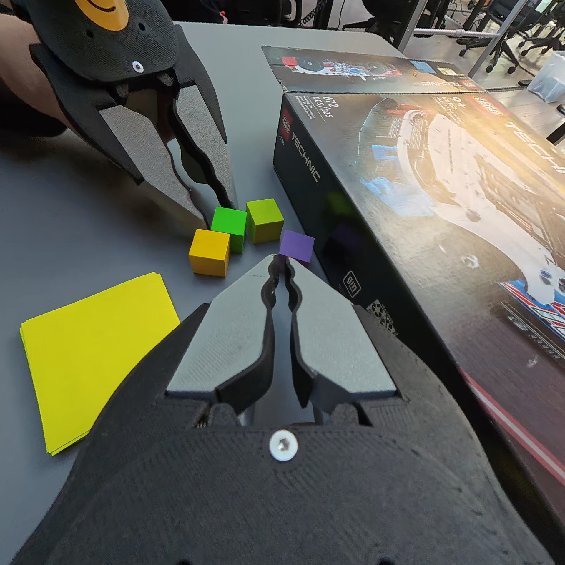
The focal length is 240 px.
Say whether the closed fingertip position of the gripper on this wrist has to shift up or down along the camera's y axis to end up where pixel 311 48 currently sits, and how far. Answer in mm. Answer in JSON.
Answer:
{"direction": "up", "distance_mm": 417}

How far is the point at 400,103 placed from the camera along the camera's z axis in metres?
0.231

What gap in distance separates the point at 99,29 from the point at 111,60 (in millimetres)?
14

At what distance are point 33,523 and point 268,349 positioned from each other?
0.149m

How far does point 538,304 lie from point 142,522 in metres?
0.204

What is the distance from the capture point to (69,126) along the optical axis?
166 mm

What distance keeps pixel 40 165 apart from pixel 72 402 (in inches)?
8.29

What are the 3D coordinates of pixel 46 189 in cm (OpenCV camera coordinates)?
(-19.8, -7.8, 19.9)

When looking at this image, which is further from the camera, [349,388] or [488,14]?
[488,14]

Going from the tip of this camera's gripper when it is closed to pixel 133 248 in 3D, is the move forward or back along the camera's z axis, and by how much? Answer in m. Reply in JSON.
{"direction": "forward", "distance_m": 0.035}

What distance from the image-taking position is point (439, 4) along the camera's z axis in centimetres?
167.6

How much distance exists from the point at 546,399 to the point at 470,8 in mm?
6261

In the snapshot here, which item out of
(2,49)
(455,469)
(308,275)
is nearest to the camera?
(455,469)

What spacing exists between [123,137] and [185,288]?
10.2 cm

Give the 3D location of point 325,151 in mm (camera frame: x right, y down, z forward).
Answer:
(31, -96, 174)

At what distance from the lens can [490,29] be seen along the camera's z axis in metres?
3.214

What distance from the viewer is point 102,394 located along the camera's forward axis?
132mm

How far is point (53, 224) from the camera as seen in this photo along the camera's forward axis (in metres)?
0.185

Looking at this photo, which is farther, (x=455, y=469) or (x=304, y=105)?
(x=304, y=105)

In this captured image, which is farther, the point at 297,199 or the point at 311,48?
the point at 311,48

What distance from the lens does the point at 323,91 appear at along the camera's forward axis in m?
0.215

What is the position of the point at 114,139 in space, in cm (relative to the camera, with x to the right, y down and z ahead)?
(-10.1, -8.6, 14.3)

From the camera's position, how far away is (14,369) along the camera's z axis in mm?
138

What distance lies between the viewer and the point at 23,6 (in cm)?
11.6

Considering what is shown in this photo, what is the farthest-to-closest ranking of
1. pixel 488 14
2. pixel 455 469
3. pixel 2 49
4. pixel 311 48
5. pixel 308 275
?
pixel 488 14
pixel 311 48
pixel 2 49
pixel 308 275
pixel 455 469

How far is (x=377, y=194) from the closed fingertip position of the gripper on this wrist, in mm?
80

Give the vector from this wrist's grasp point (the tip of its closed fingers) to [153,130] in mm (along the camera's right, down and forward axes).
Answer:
(-84, -85, 1)
